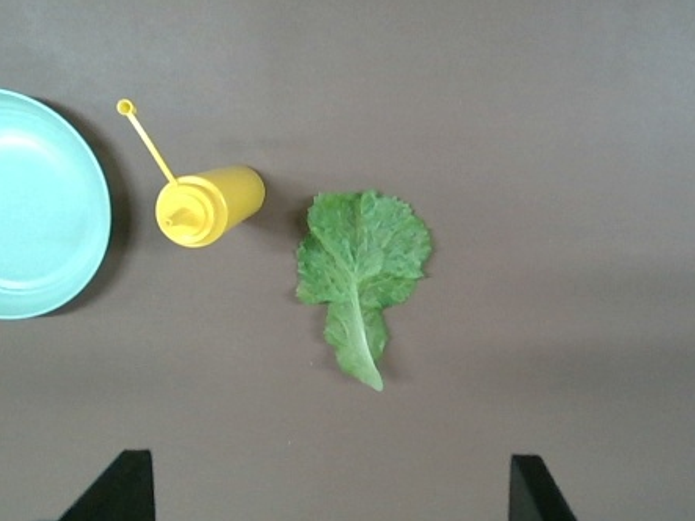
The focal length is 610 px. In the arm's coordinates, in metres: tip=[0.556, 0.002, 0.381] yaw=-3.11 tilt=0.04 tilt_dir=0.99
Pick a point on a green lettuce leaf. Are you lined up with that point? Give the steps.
Green lettuce leaf: pixel (364, 251)
Spot straight below the gripper: (369, 254)
Error right in the picture ~ -0.004 m
Error up in the picture ~ 0.002 m
Picture right, in the arm's axes = (cos(yaw), sin(yaw)) = (cos(-3.11), sin(-3.11)) = (-1.000, -0.032)
Picture up, in the arm's axes = (-sin(yaw), cos(yaw)) = (0.032, -1.000)
Move = error right * picture right + error up * picture up = -0.004 * (-1.000, -0.032) + 0.002 * (0.032, -1.000) = (0.004, -0.002) m
New position = tip + move = (0.556, 0.002) + (0.004, -0.002) = (0.560, 0.000) m
Length of the move = sqrt(0.004**2 + (-0.002)**2) = 0.004 m
Lined up (within 0.02 m)? 0.004 < 0.02, so yes
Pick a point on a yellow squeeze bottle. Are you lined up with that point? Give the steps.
Yellow squeeze bottle: pixel (201, 206)
Spot straight below the gripper: (369, 254)
Error right in the picture ~ -0.102 m
Error up in the picture ~ 0.053 m
Picture right, in the arm's axes = (cos(yaw), sin(yaw)) = (cos(-3.11), sin(-3.11)) = (-1.000, -0.032)
Picture up, in the arm's axes = (-sin(yaw), cos(yaw)) = (0.032, -1.000)
Move = error right * picture right + error up * picture up = -0.102 * (-1.000, -0.032) + 0.053 * (0.032, -1.000) = (0.104, -0.050) m
New position = tip + move = (0.556, 0.002) + (0.104, -0.050) = (0.660, -0.048) m
Length of the move = sqrt(0.104**2 + (-0.050)**2) = 0.115 m
Lined up (within 0.02 m)? 0.115 >= 0.02, so no
